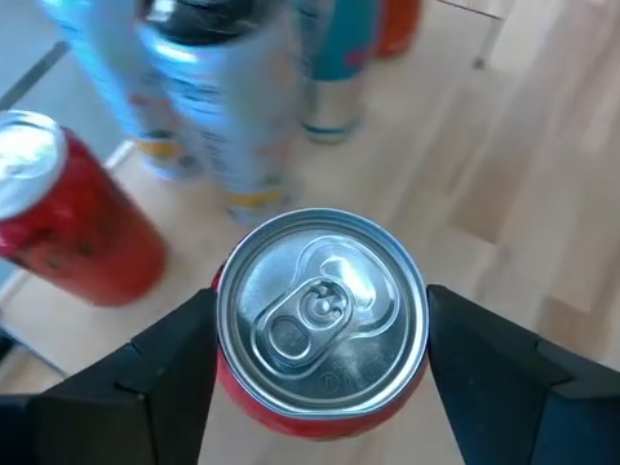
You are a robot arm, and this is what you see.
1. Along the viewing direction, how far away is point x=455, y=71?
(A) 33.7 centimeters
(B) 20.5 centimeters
(A) 33.7 centimeters
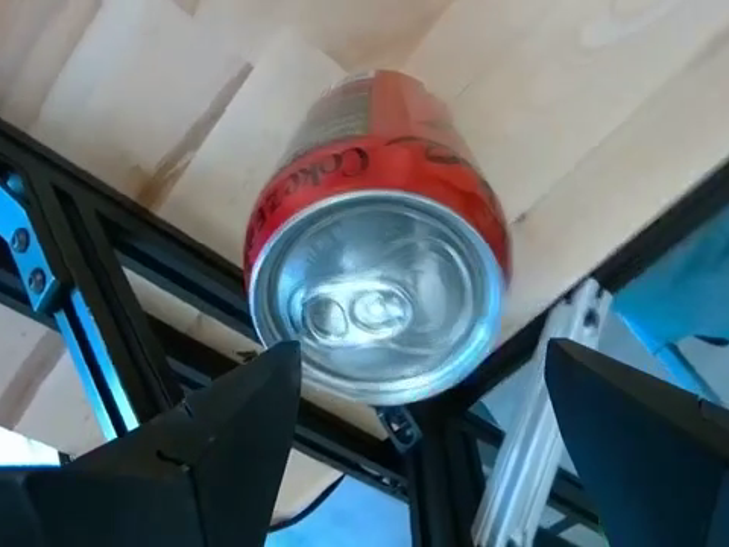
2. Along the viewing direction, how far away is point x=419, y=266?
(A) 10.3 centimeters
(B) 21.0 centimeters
(A) 10.3 centimeters
